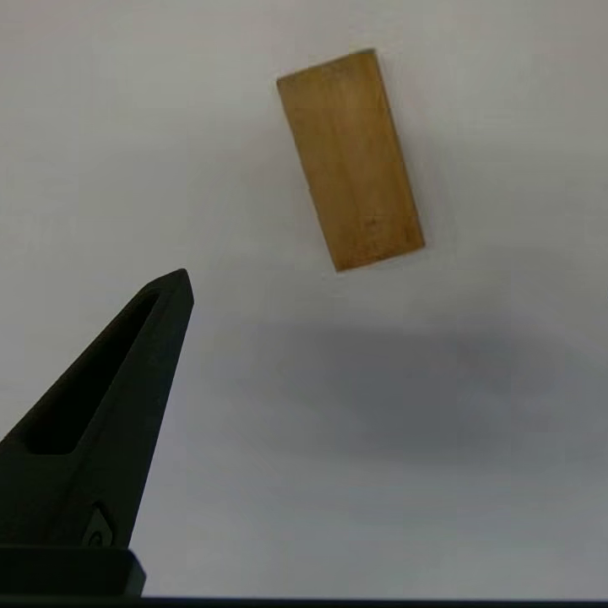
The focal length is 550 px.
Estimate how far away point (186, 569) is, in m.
0.251
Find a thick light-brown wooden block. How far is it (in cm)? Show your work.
Location: (335, 104)
Endpoints: (324, 63), (382, 258)
Apparent size = sqrt((382 - 324)^2 + (258 - 63)^2) = 203 px
Real size: about 6.4 cm
Depth = focal length * real size / apparent size = 550 * 6.4 / 203 = 17.3 cm
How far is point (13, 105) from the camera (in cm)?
19.4
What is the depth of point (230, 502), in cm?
24.1
